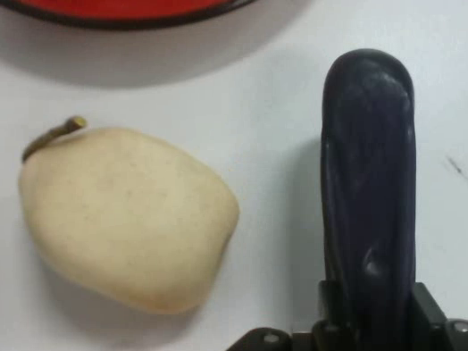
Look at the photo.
**From this photo, how wide is the pear? Round it.**
I'd estimate 6 cm.

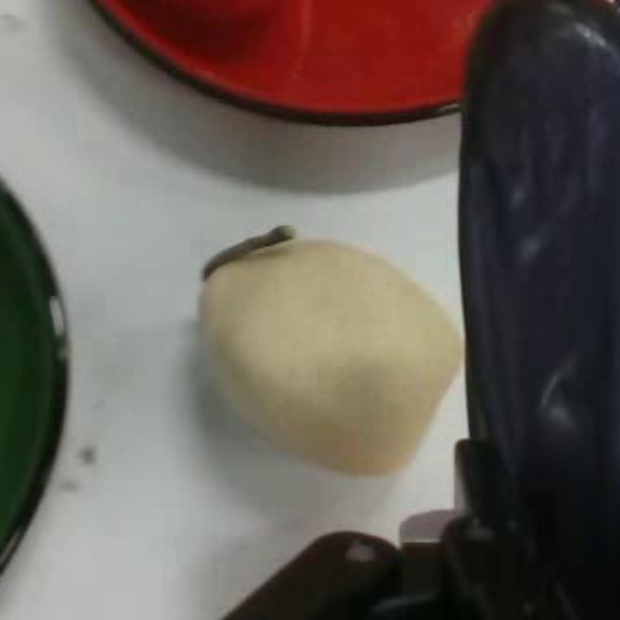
**From this photo, how wide is the pale yellow potato? Round it.**
I'd estimate 9 cm.

